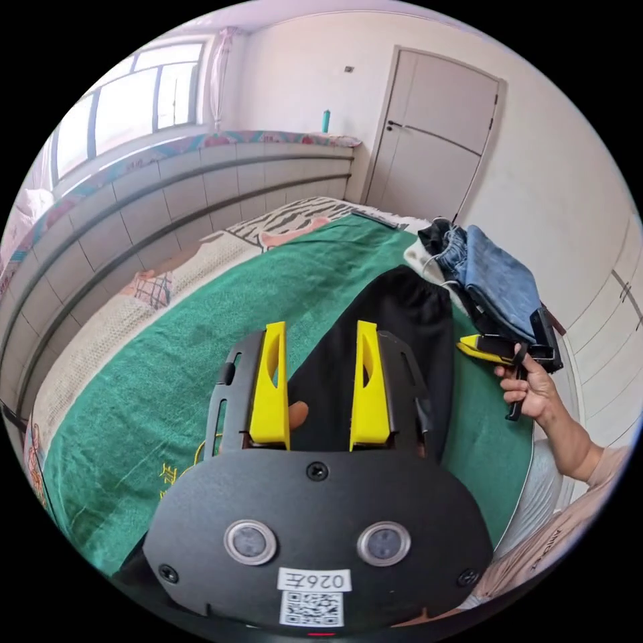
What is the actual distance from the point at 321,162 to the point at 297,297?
2.117m

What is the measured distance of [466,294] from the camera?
1.575 feet

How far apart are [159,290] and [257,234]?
1.226 ft

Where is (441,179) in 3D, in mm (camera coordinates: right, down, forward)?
(1472, -1844, 1639)

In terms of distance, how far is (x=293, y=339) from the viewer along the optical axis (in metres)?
0.358

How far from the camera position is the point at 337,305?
1.407ft

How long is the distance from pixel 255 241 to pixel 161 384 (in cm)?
49.9

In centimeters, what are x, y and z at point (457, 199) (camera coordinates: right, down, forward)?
(170.4, -162.2, 170.2)

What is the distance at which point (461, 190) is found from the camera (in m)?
1.588

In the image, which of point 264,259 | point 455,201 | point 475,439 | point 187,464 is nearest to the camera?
point 187,464

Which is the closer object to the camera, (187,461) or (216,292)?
(187,461)

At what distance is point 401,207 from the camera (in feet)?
7.139

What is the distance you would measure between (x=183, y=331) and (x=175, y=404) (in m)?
0.142

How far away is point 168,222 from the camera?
800 mm

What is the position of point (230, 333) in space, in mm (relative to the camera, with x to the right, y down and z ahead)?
(-178, 10, 334)

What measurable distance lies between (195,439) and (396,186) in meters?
2.971

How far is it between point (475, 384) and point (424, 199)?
2.614 meters

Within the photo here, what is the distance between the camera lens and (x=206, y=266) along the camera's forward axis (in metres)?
0.465

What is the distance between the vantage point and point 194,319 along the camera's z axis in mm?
332

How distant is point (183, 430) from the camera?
0.224 meters

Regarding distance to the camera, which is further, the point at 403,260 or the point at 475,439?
the point at 403,260

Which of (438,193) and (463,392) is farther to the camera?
(438,193)

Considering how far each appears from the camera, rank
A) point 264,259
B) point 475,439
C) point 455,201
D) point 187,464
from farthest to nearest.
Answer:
point 455,201
point 264,259
point 475,439
point 187,464
